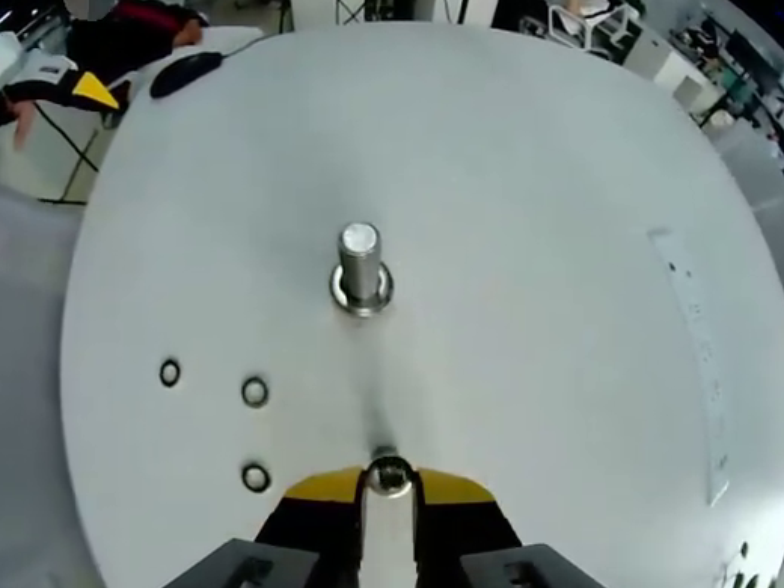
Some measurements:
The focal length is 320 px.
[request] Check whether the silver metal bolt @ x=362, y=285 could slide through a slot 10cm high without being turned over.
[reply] Yes
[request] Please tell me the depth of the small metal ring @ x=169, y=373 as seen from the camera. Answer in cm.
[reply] 18.2cm
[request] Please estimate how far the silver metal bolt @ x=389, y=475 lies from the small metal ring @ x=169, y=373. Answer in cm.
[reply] 16.0cm
